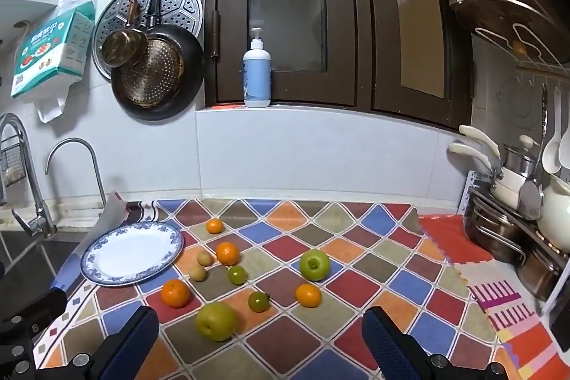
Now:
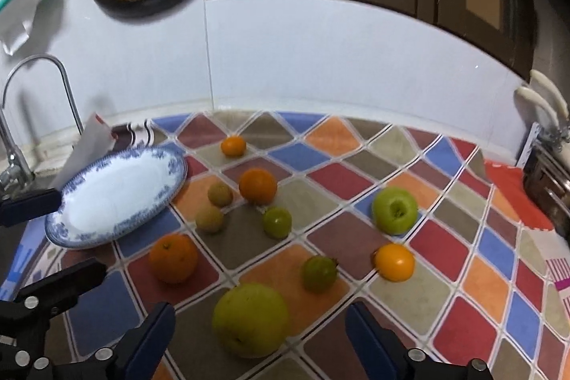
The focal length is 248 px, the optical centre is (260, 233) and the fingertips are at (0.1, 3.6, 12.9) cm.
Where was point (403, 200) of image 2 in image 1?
[316, 257]
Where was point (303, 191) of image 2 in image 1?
[258, 257]
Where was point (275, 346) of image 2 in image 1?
[228, 335]
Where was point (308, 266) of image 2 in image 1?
[251, 298]
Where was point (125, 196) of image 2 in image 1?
[140, 255]
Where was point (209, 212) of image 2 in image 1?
[197, 269]
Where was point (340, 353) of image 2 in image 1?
[268, 344]
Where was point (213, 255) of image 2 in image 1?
[199, 293]
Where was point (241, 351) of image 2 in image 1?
[208, 335]
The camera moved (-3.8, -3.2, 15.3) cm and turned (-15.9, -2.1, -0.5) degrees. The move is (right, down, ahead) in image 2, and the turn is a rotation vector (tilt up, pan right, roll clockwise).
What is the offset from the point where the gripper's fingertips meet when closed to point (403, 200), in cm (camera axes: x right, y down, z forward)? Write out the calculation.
In image 1: (316, 257)
Lens distortion: too large to triangulate
Depth ~ 20.6 cm
Right of the camera ~ 13.6 cm
Down from the camera ~ -3.2 cm
From the fingertips = (right, down, depth) - fingertips = (13.6, -3.2, 20.6) - (0.1, 3.6, 12.9) = (13.5, -6.8, 7.7) cm
Would the fingertips close on that exact spot? no
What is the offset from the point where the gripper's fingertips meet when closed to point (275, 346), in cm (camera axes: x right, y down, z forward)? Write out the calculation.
In image 1: (228, 335)
Lens distortion: small
Without the rotation = (228, 335) rotated by (15.9, 2.1, 0.5) degrees = (239, 261)
Parallax in y = 261 - 346 = -85 px
Pixels from centre = 261 - 233 = 28 px
Depth = (focal length * move down - pixels from centre * move ahead) / parallax = (248 * (-3.2) - 28 * 15.3) / (-85) = (-793.6 - 428.4) / (-85) = -1222 / (-85) = 14.4 cm
Right of the camera ~ 1.0 cm
Down from the camera ~ 7.1 cm
From the fingertips = (right, down, depth) - fingertips = (1.0, 7.1, 14.4) - (0.1, 3.6, 12.9) = (0.9, 3.5, 1.5) cm
Would the fingertips close on that exact spot? no
